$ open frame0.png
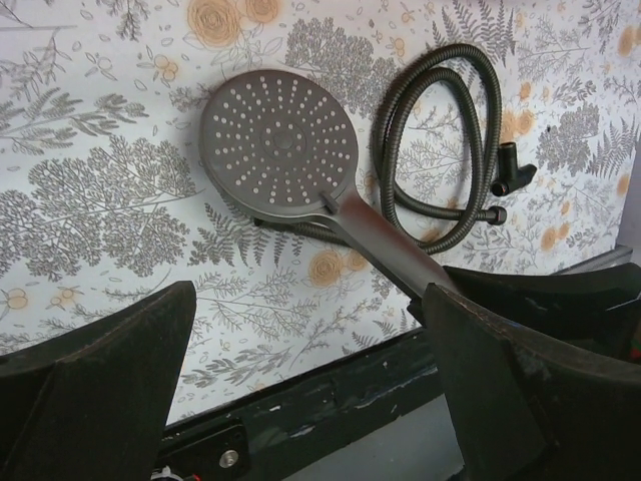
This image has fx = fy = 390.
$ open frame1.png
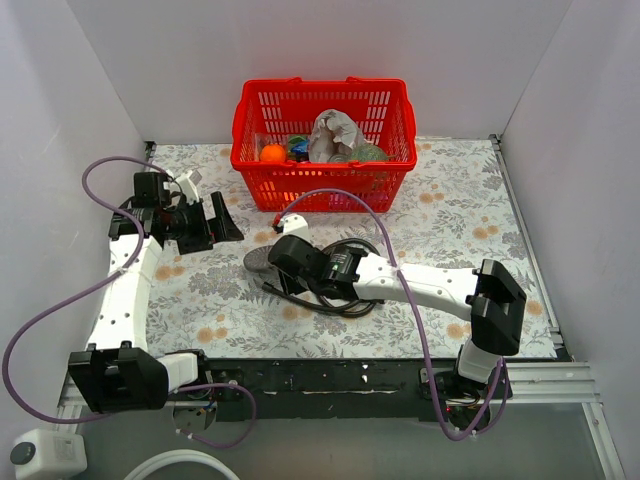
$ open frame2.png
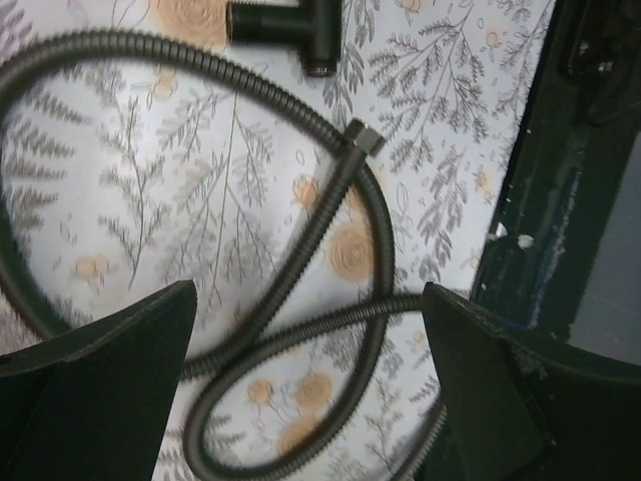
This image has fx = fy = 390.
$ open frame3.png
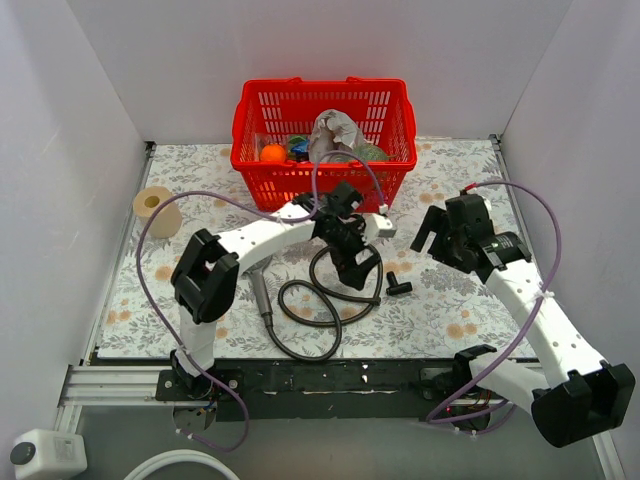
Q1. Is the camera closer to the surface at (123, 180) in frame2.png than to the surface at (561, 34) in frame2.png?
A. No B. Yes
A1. B

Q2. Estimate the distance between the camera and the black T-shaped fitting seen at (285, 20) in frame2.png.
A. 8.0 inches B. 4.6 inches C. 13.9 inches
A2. A

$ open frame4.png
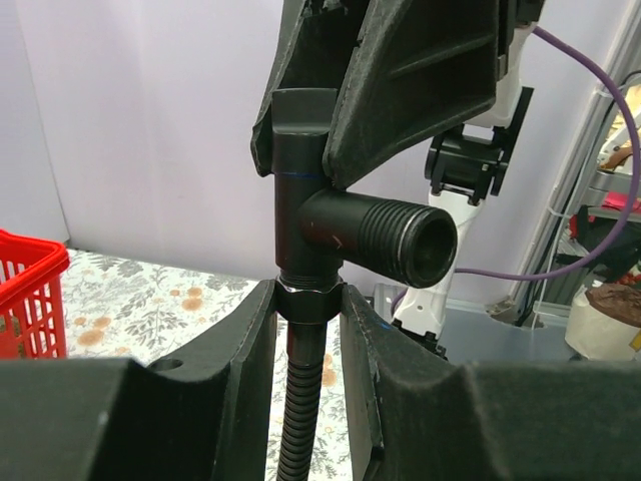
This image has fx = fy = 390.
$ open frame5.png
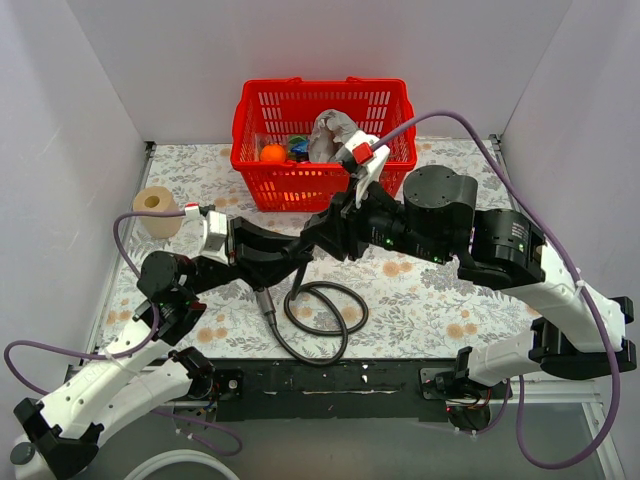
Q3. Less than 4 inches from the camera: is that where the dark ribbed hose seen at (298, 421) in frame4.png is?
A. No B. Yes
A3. A

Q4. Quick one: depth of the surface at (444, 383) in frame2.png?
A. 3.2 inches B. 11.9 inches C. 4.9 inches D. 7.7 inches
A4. C

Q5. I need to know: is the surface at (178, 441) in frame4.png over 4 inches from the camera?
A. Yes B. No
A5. B

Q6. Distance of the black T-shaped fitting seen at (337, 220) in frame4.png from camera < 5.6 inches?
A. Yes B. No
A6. A

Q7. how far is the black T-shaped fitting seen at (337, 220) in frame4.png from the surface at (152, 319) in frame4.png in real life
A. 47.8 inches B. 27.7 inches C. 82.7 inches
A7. B

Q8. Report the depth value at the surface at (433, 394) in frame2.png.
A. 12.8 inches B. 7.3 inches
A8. A

